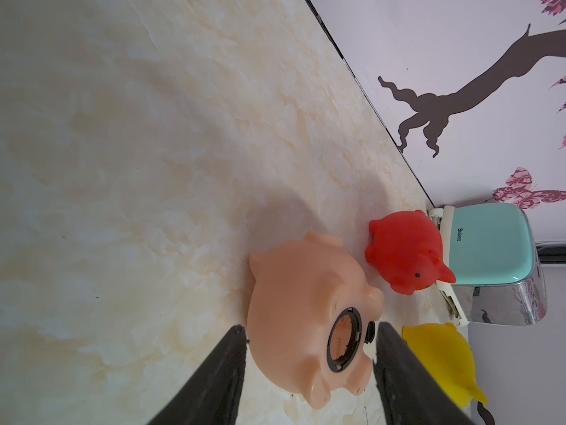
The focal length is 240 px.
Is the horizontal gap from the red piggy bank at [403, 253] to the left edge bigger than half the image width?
yes

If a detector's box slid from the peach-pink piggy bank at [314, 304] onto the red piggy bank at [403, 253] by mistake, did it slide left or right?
right

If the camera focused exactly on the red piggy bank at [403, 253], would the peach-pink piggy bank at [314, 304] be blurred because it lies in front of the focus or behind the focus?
in front of the focus

